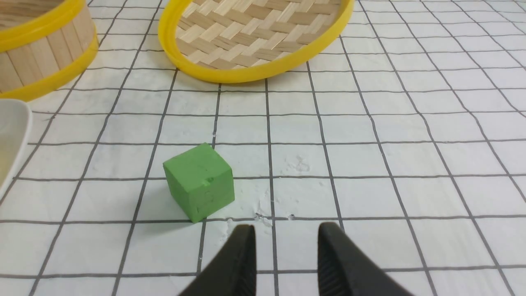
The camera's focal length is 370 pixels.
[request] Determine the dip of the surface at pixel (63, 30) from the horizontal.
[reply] ~88°
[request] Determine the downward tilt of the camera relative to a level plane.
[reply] ~42°
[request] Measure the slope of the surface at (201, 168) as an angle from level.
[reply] ~2°
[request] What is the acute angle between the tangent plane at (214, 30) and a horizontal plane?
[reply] ~17°
